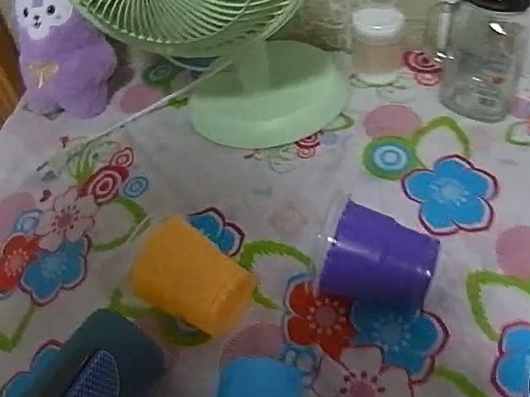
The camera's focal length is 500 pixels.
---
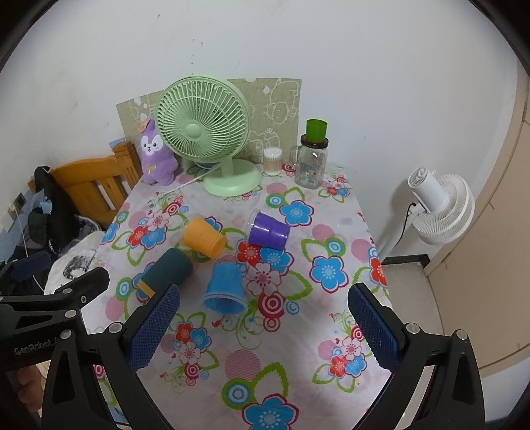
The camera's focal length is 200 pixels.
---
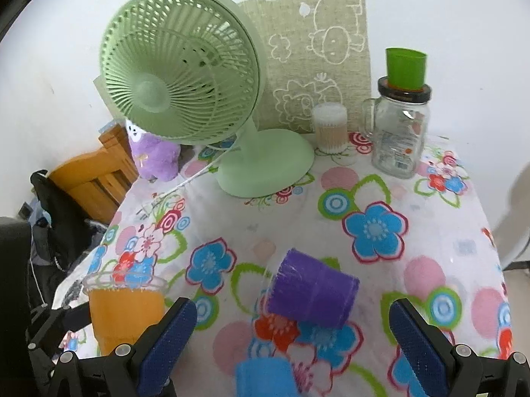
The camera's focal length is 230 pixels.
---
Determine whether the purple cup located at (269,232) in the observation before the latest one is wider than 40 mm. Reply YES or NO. YES.
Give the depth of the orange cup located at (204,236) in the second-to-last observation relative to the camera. The depth is 379 mm.
